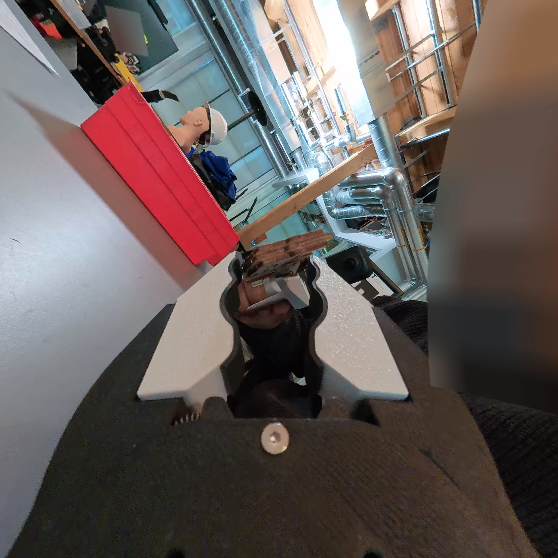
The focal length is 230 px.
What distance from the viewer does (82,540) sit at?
0.124ft

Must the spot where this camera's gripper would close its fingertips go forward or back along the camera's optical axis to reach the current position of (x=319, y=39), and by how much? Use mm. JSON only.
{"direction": "forward", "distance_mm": 3193}

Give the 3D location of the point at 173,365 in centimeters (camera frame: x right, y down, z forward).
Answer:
(-3.1, 2.6, 7.0)

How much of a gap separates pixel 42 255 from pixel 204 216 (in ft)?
0.951

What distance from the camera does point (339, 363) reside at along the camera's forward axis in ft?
0.232

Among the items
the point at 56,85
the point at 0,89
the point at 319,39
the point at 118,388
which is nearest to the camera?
the point at 118,388

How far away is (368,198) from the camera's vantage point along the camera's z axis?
3.249 metres

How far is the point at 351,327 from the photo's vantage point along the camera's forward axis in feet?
0.273

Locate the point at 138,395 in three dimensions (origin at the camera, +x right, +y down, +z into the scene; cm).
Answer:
(-3.7, 3.1, 6.2)

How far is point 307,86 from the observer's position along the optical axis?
3.890 meters

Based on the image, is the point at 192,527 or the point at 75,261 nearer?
the point at 192,527

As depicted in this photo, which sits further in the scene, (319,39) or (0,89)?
(319,39)

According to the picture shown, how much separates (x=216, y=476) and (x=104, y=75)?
4.210 m

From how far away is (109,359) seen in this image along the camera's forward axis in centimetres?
14.3

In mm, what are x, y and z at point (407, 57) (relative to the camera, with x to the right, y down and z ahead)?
(1390, -2395, 2530)

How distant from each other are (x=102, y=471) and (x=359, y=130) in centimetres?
361.8

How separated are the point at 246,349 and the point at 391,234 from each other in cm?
367.8

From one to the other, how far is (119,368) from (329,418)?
0.061 m

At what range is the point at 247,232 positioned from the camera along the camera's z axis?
2.932 metres

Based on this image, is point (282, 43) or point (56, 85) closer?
point (56, 85)

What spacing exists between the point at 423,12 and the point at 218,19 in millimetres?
4378

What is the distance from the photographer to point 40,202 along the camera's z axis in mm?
172

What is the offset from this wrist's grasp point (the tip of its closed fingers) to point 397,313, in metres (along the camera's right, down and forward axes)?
(0.169, 0.063, 0.180)

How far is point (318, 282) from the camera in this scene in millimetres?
107

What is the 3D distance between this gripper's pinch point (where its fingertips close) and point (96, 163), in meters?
0.332

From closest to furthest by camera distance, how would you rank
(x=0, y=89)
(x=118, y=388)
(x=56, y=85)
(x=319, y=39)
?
(x=118, y=388) → (x=0, y=89) → (x=56, y=85) → (x=319, y=39)

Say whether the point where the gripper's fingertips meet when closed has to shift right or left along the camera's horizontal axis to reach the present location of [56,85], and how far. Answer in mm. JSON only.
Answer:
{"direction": "left", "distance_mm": 352}
